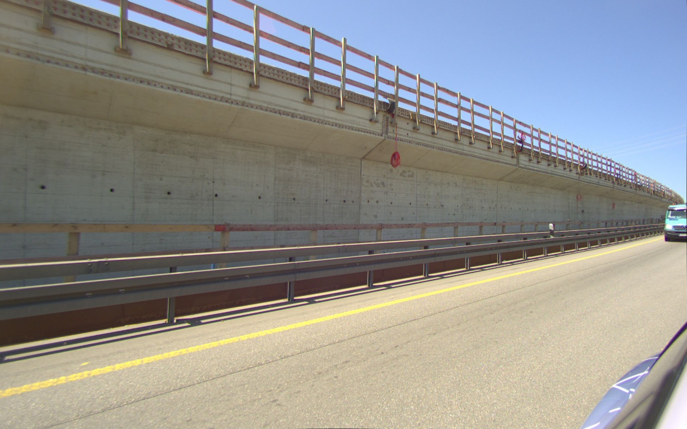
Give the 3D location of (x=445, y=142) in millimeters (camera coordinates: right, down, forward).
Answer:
(4096, -2508, 13690)

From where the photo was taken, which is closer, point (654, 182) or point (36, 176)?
point (36, 176)

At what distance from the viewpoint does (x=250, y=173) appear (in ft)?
31.3

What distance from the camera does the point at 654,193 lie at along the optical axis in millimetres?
43471

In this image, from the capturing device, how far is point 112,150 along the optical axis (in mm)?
7489

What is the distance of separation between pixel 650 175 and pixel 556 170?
30.6m

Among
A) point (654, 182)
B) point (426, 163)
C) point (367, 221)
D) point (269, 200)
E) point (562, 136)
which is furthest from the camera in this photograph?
point (654, 182)

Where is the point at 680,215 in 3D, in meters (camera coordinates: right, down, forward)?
(21.41, 0.28, 22.29)

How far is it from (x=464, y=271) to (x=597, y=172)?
2410cm

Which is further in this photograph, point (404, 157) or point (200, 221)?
point (404, 157)

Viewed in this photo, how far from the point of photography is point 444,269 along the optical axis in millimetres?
10441

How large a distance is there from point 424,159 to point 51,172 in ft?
37.3

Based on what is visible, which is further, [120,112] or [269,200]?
[269,200]

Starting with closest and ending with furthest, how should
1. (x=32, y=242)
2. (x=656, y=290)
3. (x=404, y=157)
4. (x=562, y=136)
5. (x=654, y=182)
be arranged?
(x=32, y=242)
(x=656, y=290)
(x=404, y=157)
(x=562, y=136)
(x=654, y=182)

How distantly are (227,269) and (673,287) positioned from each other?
9.86 meters

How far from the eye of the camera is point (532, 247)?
40.0 feet

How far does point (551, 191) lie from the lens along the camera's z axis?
2330 centimetres

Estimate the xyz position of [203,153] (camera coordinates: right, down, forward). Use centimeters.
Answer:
(-332, -133, 871)

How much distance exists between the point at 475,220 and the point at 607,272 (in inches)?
310

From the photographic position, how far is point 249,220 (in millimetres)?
9538

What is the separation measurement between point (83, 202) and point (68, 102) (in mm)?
1876

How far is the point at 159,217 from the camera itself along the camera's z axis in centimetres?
808

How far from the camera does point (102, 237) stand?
736cm
